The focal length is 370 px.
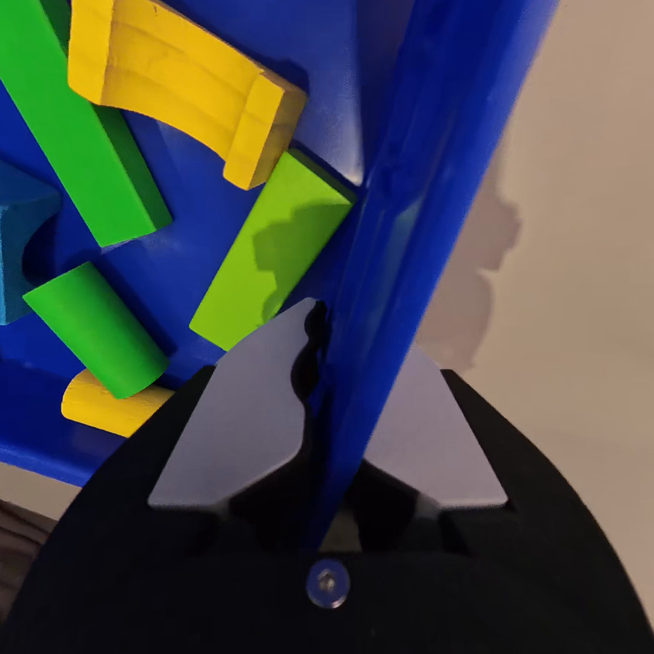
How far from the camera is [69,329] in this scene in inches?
6.64

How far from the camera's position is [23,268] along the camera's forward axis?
0.180 metres

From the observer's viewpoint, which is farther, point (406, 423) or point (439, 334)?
point (439, 334)

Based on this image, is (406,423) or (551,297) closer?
(406,423)

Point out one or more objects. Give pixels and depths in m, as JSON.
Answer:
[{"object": "light green block", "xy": [271, 251], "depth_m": 0.140}, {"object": "green cylinder", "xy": [96, 331], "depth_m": 0.172}, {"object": "yellow arch block", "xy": [176, 82], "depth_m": 0.113}, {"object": "long green block", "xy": [50, 92], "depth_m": 0.128}, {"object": "beige table", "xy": [628, 223], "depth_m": 0.126}, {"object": "yellow cylinder", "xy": [101, 407], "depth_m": 0.190}]

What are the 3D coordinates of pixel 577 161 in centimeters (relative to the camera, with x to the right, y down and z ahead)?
(8.4, -5.6, 12.0)

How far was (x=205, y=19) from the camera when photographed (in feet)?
0.393

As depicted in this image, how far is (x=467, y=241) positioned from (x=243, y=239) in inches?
3.41

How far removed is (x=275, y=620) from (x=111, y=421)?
17.7 cm

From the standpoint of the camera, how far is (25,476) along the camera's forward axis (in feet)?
1.035

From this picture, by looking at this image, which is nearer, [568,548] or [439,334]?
[568,548]

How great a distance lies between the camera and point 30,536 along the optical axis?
419 millimetres

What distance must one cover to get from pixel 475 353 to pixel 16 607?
0.161 m

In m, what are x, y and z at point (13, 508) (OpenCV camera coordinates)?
(-0.362, 0.209, 0.431)

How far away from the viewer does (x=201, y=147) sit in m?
0.140

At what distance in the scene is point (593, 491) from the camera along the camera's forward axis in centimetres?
19.1

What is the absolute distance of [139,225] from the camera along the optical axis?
14.7cm

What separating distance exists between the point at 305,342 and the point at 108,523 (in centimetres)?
6.1
